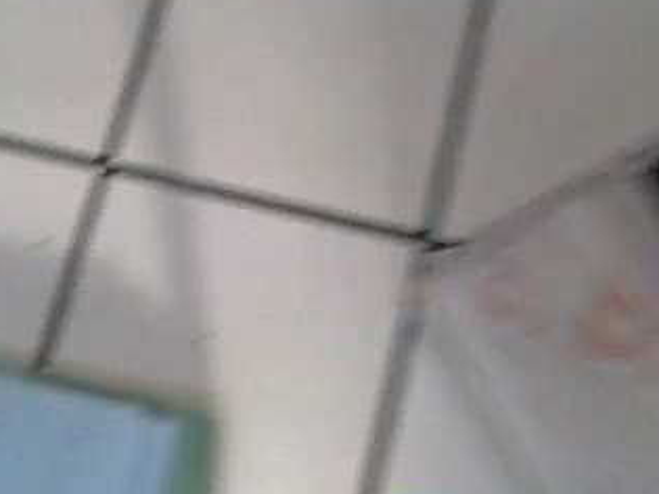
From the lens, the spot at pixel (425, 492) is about 225 millimetres away.
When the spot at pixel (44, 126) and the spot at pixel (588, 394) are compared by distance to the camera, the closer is the spot at pixel (588, 394).
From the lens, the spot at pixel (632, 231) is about 188 millimetres away.
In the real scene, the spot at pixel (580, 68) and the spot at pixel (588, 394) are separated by 104 millimetres, point to point.
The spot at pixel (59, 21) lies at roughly 262 millimetres from the camera.
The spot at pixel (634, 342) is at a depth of 190 millimetres.
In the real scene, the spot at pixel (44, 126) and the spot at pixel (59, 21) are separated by 36 millimetres, point to point.
